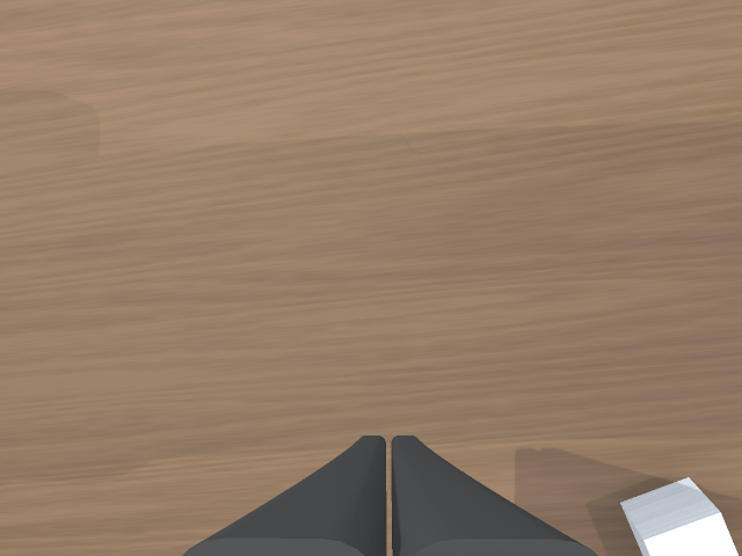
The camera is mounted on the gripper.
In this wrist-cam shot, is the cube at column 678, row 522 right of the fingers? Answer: Yes.
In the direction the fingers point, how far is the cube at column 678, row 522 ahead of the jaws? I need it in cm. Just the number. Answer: 5.3
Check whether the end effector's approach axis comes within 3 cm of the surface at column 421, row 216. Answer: No.
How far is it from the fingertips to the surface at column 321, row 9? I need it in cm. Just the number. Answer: 14.0
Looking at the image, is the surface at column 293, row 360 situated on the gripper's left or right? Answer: left
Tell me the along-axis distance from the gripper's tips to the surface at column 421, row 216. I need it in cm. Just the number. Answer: 7.7
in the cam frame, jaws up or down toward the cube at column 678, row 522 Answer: down
